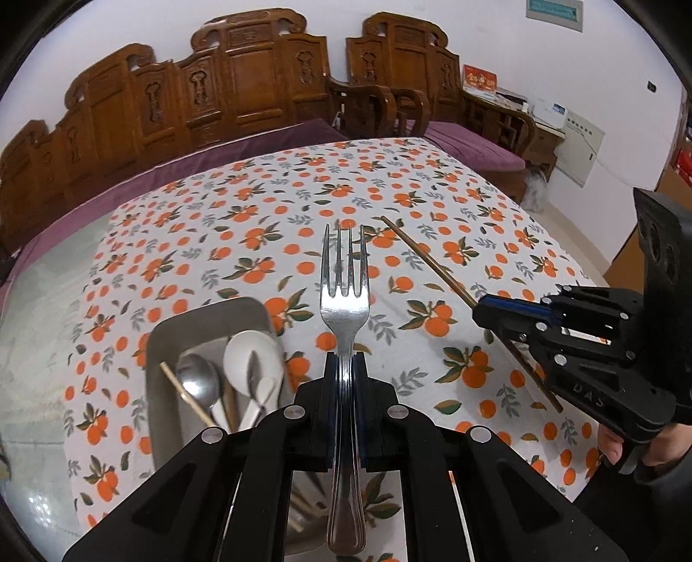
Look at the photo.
### From the spot at pixel x=305, y=498, how far is the spot at pixel x=424, y=496 in metres? Number only.
0.168

### Which is closest to the camera between the spot at pixel x=225, y=111 and the spot at pixel x=424, y=496?
spot at pixel x=424, y=496

### Find the distance between the spot at pixel x=426, y=303 and the camera. (Unit: metres) Number only.
0.290

### which of the spot at pixel x=319, y=469 and the spot at pixel x=252, y=258 does the camera see from farther away
spot at pixel x=252, y=258

### Range to the spot at pixel x=305, y=498 in metres? Number only.
0.161

